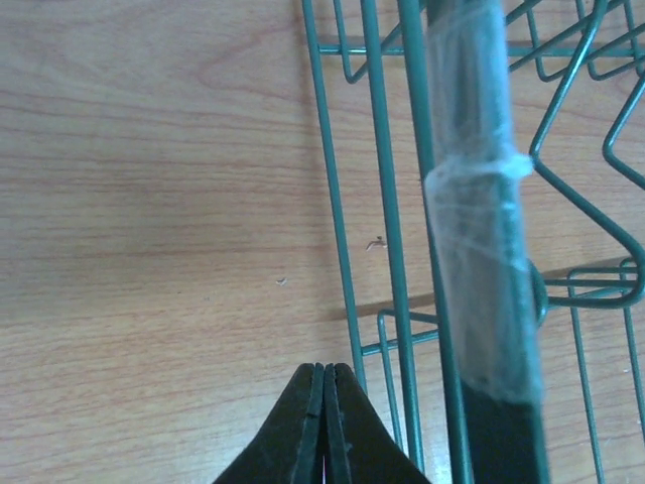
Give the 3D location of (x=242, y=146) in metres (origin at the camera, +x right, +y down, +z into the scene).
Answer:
(-0.027, -0.034, 0.140)

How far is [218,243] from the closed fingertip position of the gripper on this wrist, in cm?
6.6

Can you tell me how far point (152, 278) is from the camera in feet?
0.429

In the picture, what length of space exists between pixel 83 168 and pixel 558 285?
0.655 feet

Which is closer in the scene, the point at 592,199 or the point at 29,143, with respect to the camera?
the point at 29,143

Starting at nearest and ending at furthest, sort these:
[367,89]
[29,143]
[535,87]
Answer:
[29,143] → [367,89] → [535,87]

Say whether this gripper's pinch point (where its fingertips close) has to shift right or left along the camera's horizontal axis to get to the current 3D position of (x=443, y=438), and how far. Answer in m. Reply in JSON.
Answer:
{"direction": "right", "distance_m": 0.050}

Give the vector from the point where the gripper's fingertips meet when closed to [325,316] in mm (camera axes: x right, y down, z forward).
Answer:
(1, -8, 53)

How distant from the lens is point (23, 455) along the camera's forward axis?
11.9cm

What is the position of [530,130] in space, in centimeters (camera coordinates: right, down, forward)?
(9.6, -5.1, 17.8)

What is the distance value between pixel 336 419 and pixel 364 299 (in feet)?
0.286

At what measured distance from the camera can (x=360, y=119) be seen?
6.03 inches

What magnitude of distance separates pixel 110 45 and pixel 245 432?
13.8 centimetres

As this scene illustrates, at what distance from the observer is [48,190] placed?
0.400 ft

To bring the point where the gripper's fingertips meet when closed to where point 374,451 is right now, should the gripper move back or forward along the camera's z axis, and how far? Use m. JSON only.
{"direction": "back", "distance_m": 0.039}

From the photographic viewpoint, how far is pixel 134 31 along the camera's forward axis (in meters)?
0.130

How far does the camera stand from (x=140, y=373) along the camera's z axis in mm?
129

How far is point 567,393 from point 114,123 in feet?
0.725

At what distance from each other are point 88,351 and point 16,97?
0.082 metres

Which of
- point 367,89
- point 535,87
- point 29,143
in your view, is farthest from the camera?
point 535,87

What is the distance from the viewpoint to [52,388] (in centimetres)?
12.2

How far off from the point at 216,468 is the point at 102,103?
0.129 meters

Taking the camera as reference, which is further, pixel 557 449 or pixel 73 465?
pixel 557 449

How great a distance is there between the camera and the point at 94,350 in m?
0.125

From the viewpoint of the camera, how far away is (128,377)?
0.128 metres

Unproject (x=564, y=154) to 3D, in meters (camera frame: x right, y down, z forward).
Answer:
(0.116, -0.042, 0.184)
